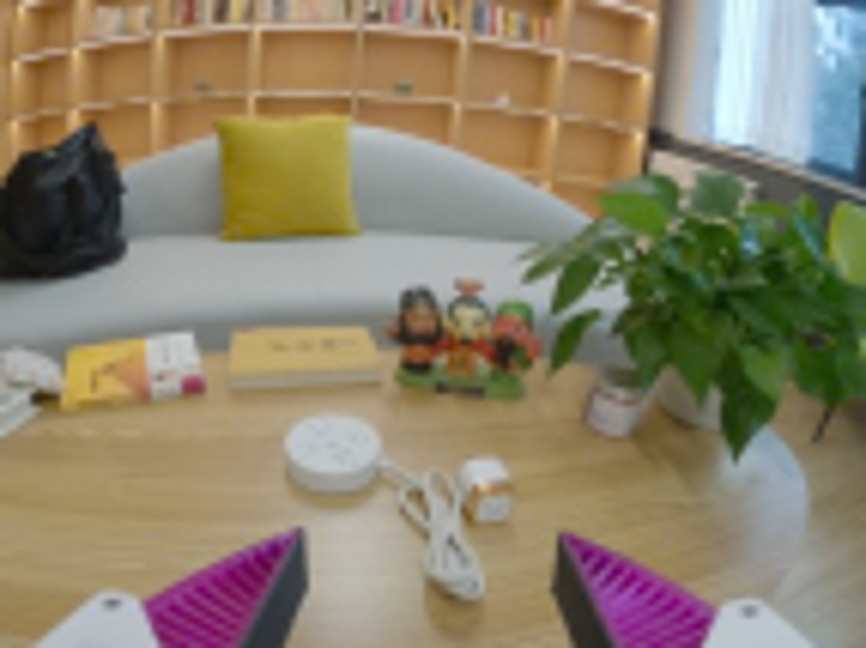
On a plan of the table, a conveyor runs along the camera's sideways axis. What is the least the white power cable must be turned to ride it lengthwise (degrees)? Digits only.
74
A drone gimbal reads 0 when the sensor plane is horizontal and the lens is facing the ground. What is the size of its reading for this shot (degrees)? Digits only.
65
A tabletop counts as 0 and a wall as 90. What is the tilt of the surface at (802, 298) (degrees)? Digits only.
29
